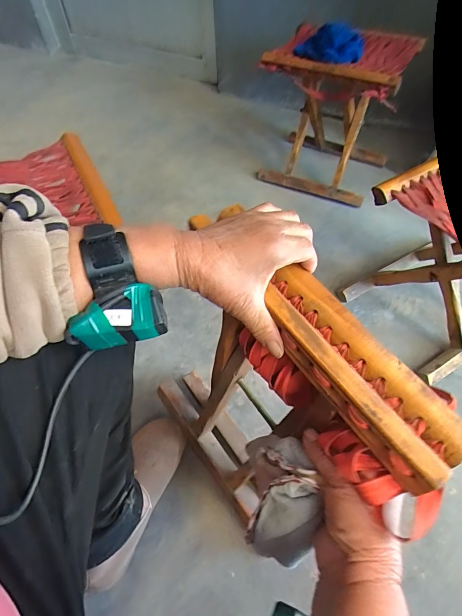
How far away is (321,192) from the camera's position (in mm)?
955

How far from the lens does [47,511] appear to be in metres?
0.276

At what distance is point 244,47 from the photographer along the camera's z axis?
1258mm

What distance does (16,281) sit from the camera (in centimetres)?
23.6

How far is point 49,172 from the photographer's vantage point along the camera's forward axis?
2.093 ft

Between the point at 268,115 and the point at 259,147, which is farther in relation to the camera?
the point at 268,115

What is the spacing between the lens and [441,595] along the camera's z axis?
48.9 centimetres

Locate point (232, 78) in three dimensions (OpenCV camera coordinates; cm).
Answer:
(0.6, -83.7, 130.2)

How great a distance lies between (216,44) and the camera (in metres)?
1.244

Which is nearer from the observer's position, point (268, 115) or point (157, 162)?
point (157, 162)

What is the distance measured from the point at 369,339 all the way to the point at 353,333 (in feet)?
0.045

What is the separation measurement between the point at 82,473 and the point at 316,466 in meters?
0.198

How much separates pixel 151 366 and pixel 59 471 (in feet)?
1.373

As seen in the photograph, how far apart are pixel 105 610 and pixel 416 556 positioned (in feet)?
1.441

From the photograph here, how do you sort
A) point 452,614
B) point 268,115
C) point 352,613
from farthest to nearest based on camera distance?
1. point 268,115
2. point 452,614
3. point 352,613

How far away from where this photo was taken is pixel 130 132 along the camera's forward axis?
1143 millimetres

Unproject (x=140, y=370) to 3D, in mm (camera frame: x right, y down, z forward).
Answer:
(-178, 122, 700)

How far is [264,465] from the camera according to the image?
341 millimetres

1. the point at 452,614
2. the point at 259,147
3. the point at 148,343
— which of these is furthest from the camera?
the point at 259,147

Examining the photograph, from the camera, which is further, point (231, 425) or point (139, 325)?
point (231, 425)

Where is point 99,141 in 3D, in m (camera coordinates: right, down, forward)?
(-0.416, -0.526, 1.129)

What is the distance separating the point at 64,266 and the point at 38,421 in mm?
131

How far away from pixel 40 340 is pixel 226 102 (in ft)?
4.152
